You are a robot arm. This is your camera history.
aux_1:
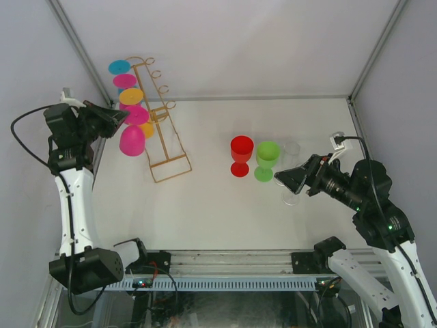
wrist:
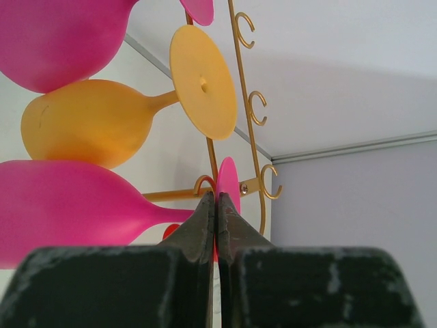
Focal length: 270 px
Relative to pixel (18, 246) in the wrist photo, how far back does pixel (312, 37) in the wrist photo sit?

Approximately 0.385 meters

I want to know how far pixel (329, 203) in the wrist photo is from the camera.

Approximately 0.988 meters

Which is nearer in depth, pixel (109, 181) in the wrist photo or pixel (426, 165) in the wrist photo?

Pixel (109, 181) in the wrist photo

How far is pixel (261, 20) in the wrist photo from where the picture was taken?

Approximately 0.513 meters

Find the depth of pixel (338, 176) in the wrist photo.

Approximately 1.003 meters

